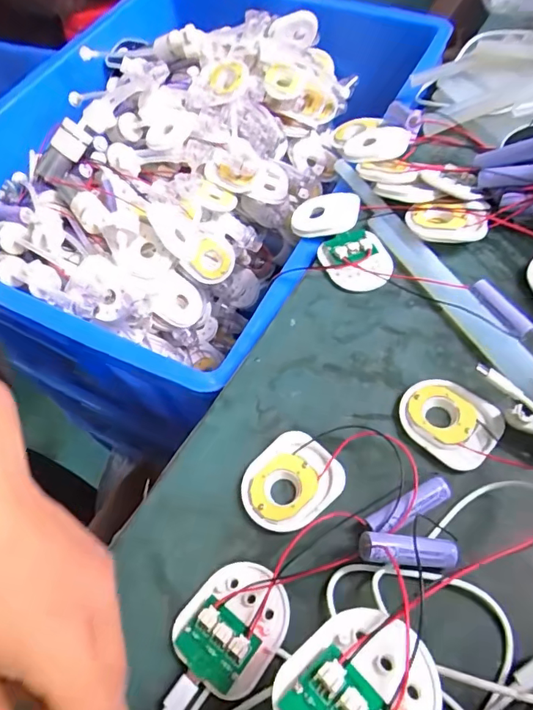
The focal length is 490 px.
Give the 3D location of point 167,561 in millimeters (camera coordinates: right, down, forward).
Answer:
(-55, 114, 270)

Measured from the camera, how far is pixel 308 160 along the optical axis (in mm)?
627

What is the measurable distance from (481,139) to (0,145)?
62.7cm

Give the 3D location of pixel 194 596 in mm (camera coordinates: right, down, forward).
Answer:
(-38, 128, 258)

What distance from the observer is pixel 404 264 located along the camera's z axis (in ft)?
1.229

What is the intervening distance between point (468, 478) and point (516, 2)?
0.541 metres

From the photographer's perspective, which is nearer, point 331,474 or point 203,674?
point 203,674

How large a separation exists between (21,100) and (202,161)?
0.323 m

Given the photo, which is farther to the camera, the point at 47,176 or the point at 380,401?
the point at 47,176

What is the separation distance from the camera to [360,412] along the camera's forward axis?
0.312 metres

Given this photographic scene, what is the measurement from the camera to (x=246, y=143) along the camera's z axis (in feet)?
1.761

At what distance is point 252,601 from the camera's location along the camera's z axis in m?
0.252

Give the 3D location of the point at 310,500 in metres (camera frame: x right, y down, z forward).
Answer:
(0.025, 0.083, 0.278)

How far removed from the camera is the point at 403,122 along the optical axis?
1.424 ft

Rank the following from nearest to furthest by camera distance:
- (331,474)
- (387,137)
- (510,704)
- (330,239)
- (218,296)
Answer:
(510,704) → (331,474) → (330,239) → (387,137) → (218,296)

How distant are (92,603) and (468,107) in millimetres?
473

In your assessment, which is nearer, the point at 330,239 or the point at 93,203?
the point at 330,239

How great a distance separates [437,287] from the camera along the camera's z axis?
343 mm

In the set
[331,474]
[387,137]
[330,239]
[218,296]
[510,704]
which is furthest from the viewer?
[218,296]

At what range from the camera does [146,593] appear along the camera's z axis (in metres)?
0.265

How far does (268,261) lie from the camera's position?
61.0 cm

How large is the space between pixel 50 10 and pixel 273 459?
143.1 centimetres

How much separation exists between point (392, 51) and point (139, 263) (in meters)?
0.424
